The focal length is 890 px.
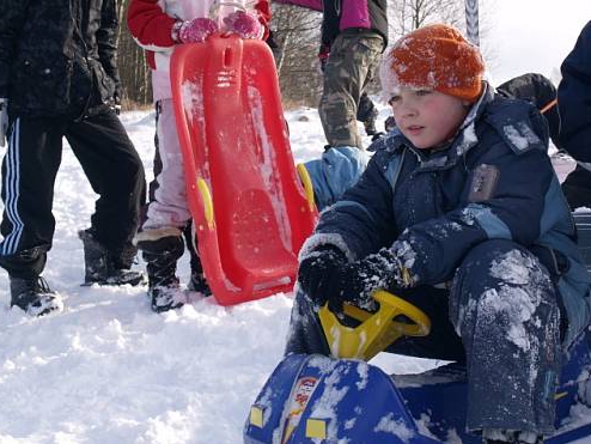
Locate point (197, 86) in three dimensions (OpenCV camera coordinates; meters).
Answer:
(-0.45, -0.63, 4.16)

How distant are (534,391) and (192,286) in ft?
8.02

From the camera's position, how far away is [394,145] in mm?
2425

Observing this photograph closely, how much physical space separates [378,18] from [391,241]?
303 cm

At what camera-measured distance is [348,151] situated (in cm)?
417

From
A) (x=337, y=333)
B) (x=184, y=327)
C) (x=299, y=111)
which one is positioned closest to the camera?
(x=337, y=333)

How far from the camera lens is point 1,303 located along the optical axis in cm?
417

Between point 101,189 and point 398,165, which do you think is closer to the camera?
point 398,165

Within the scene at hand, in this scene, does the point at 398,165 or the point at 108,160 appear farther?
the point at 108,160

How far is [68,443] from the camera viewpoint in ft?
8.49

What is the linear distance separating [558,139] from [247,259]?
1.86 m

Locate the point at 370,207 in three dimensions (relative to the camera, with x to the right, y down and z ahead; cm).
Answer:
(20, -4, 241)

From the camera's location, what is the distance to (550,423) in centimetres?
193

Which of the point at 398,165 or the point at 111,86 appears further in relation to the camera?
the point at 111,86

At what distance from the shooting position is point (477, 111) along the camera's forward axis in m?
2.26

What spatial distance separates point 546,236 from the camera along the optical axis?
2.18 m

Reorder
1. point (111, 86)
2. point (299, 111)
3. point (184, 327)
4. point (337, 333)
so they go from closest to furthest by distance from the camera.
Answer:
point (337, 333), point (184, 327), point (111, 86), point (299, 111)

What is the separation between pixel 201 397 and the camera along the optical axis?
2.86 m

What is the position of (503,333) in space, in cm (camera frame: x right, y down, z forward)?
(45, 24, 190)

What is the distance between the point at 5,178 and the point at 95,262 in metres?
0.62

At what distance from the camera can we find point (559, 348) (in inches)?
79.9

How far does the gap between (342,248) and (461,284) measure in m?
0.36

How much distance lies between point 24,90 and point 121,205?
698 mm
